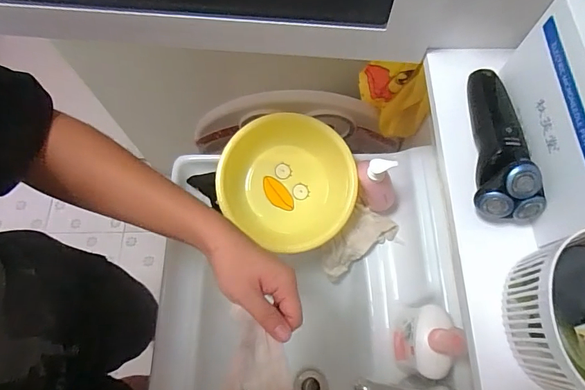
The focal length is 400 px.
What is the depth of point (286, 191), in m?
0.627
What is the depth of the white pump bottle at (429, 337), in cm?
57.8
